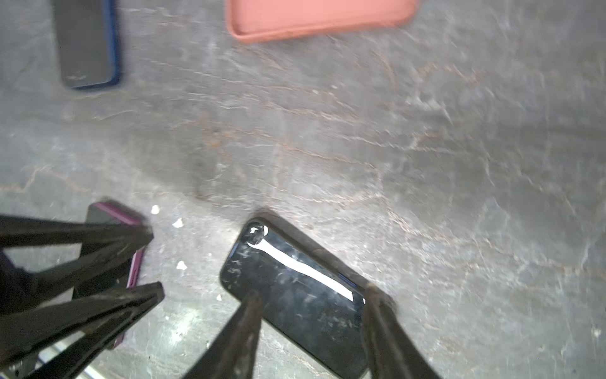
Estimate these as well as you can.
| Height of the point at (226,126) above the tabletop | 0.00m. |
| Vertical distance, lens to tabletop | 0.18m. |
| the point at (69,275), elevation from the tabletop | 0.09m. |
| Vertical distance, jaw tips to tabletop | 0.09m. |
